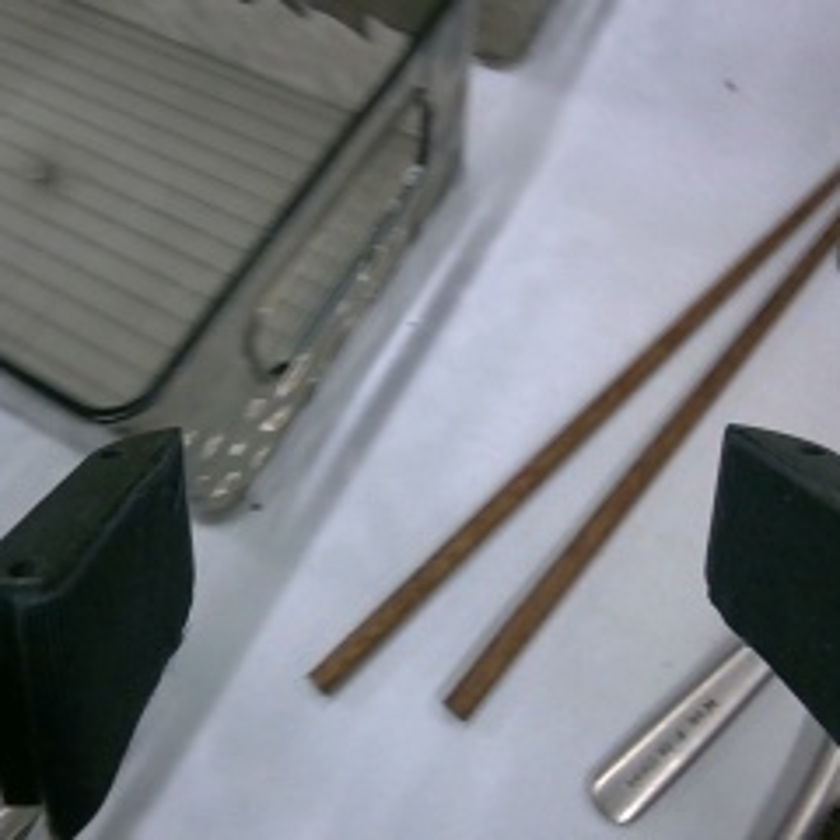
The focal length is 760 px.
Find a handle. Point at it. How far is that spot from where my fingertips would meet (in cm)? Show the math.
Where the fingertips would meet: at (456, 471), depth ≈ 11.4 cm
Handle: at (645, 764), depth ≈ 18.3 cm
Ahead = object depth − fingertip depth = 18.3 − 11.4 = 6.9 cm
Right of the fingertips ≈ 5.2 cm
Down from the fingertips ≈ 7.6 cm
Straight-line distance = √(ahead² + right² + down²) = √(6.9² + 5.2² + 7.6²) = 11.5 cm
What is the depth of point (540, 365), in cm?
22.8
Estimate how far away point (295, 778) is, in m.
0.19
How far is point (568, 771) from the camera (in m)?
0.18
